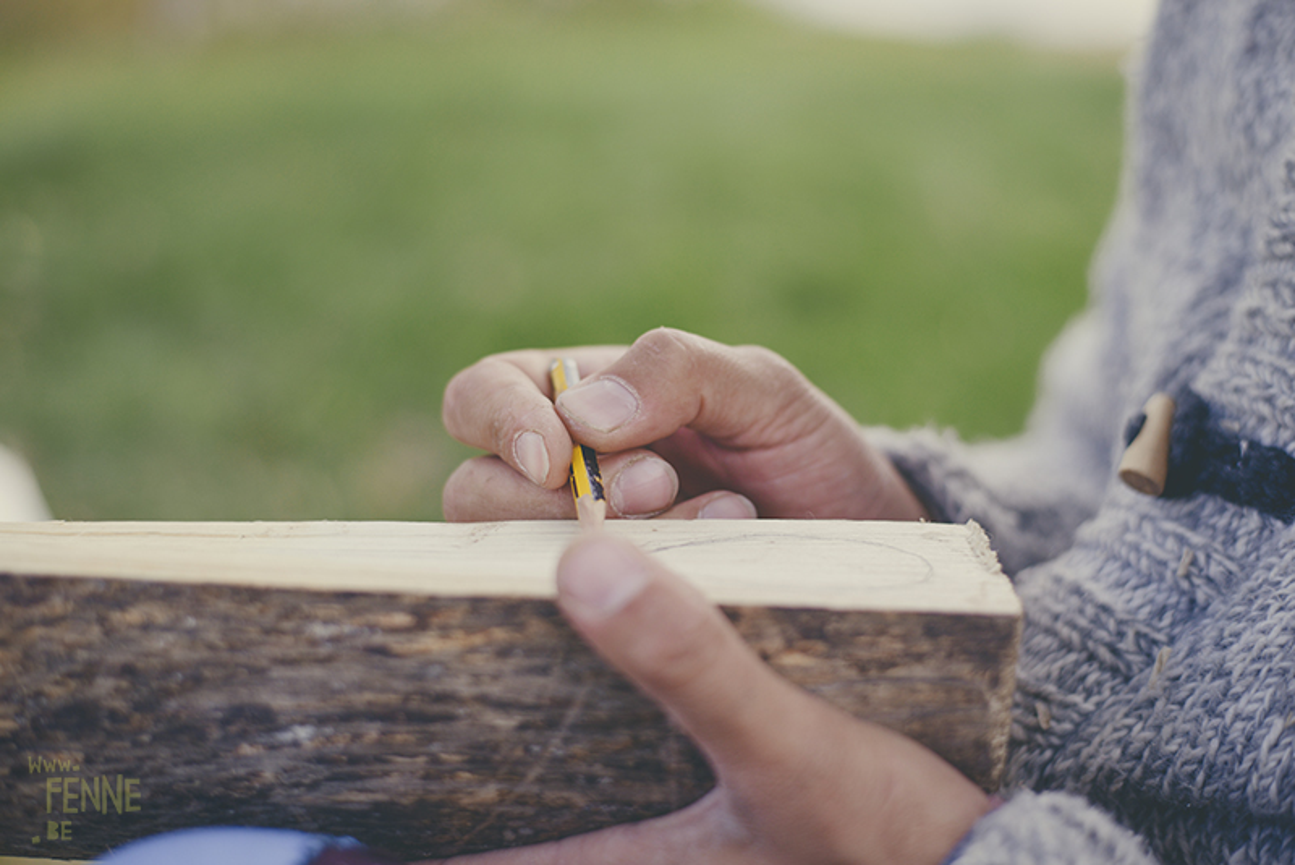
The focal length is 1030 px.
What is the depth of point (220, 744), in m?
0.208
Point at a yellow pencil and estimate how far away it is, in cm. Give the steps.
Location: (581, 457)
Edges: (560, 360), (596, 527)
Apparent span = sqrt((596 - 560)^2 + (527 - 360)^2) = 171 px
Real span ≈ 4.0 cm
Depth = focal length * real span / apparent span = 1030 * 4.0 / 171 = 24.1 cm
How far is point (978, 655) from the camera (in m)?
0.189
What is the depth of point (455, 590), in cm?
19.3
